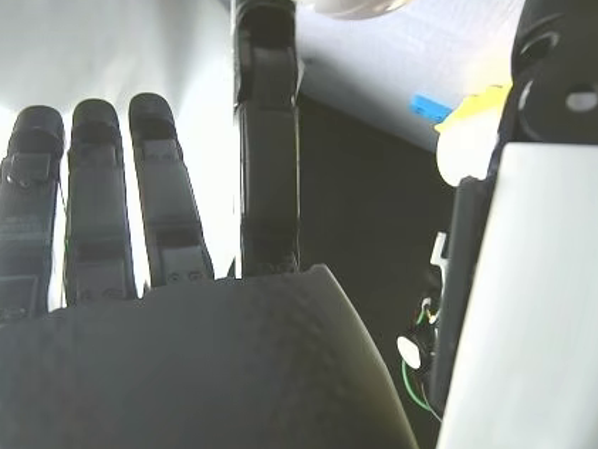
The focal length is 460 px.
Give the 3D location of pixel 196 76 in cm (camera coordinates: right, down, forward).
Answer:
(-8.8, -12.7, 39.5)

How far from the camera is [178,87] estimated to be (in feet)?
1.25

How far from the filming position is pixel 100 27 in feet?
0.93

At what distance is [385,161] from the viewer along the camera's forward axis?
744 mm

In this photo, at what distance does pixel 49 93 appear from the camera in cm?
27.1

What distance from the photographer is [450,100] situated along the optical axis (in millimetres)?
340

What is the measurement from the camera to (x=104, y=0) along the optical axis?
0.920ft

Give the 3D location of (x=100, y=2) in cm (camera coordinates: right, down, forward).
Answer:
(-12.2, -13.6, 27.7)

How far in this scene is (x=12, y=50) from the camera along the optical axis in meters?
0.24

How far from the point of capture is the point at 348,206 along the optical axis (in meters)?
0.73

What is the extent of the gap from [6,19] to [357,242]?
578mm

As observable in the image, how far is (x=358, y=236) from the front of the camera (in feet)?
2.41

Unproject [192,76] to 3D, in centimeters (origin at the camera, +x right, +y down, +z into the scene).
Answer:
(-9.0, -12.5, 38.9)
